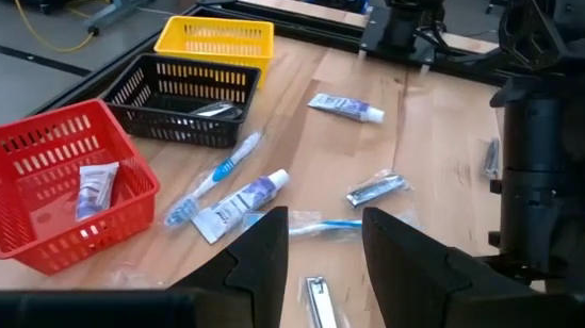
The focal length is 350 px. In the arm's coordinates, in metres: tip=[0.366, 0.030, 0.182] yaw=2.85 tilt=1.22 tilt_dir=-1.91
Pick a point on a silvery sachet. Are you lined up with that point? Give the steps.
Silvery sachet: at (375, 187)
Going straight down, the gripper lands: below the image
Offset right in the image ≈ 0.092 m
Offset up in the image ≈ 0.193 m
Image right, in the arm's axes = (cos(yaw), sin(yaw)) = (cos(2.85), sin(2.85)) = (-0.958, 0.287)
Image up, in the arm's axes = (-sin(yaw), cos(yaw)) = (-0.287, -0.958)
Move = offset right × image right + offset up × image up = 0.092 × (-0.958, 0.287) + 0.193 × (-0.287, -0.958) = (-0.144, -0.158) m
Target = tip + move = (0.366, 0.030) + (-0.144, -0.158) = (0.222, -0.128) m
Distance to move = √((-0.144)² + (-0.158)²) = 0.214 m
Lined up (within 0.02 m)? 0.214 ≥ 0.02, so no
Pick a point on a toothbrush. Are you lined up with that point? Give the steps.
Toothbrush: at (216, 175)
Going straight down, the gripper lands: below the image
Offset right in the image ≈ -0.074 m
Offset up in the image ≈ 0.193 m
Image right, in the arm's axes = (cos(yaw), sin(yaw)) = (cos(2.85), sin(2.85)) = (-0.958, 0.287)
Image up, in the arm's axes = (-sin(yaw), cos(yaw)) = (-0.287, -0.958)
Move = offset right × image right + offset up × image up = -0.074 × (-0.958, 0.287) + 0.193 × (-0.287, -0.958) = (0.016, -0.206) m
Target = tip + move = (0.366, 0.030) + (0.016, -0.206) = (0.382, -0.176) m
Distance to move = √(0.016² + (-0.206)²) = 0.207 m
Lined up (within 0.02 m)? 0.207 ≥ 0.02, so no
